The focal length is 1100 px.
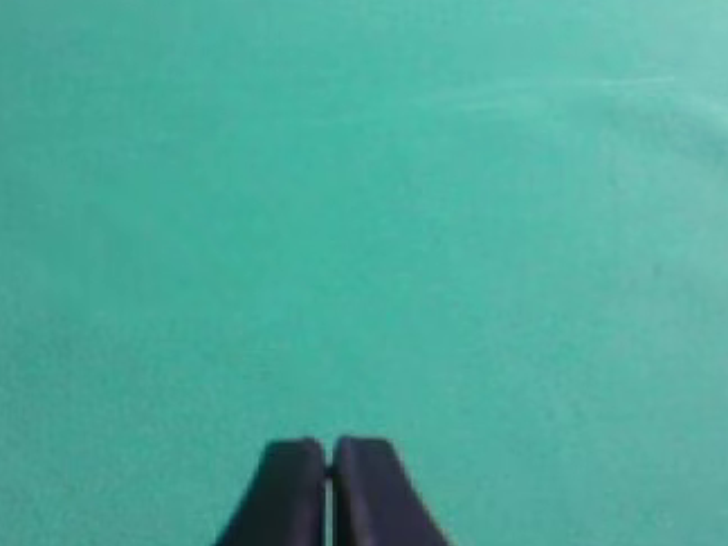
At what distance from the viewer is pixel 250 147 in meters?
0.37

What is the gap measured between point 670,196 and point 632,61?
0.243ft

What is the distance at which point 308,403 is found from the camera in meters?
0.29

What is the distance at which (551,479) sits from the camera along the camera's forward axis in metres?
0.27

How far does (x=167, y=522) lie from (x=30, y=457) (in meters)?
0.04

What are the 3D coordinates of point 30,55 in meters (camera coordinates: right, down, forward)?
(-0.125, -0.081, 0.406)

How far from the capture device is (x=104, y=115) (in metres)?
0.38

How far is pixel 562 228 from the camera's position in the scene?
0.34 m

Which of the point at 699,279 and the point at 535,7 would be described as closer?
the point at 699,279

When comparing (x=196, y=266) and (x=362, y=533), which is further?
(x=196, y=266)

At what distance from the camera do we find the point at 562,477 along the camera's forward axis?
0.28 meters

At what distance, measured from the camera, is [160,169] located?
0.36 m

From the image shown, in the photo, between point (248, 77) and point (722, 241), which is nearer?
point (722, 241)

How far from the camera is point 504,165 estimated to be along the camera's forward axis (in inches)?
14.16

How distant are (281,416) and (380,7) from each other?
0.20m

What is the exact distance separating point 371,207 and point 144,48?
0.408 ft

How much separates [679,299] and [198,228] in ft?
0.47

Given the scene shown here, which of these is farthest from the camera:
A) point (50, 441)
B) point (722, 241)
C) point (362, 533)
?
point (722, 241)

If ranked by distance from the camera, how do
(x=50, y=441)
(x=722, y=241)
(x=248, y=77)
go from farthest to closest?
1. (x=248, y=77)
2. (x=722, y=241)
3. (x=50, y=441)

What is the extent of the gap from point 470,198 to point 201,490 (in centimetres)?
13.1

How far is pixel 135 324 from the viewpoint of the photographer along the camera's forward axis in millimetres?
312

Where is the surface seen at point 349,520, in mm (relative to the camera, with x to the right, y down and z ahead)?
(-1, 22, 98)

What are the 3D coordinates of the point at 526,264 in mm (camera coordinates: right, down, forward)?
(48, -3, 327)
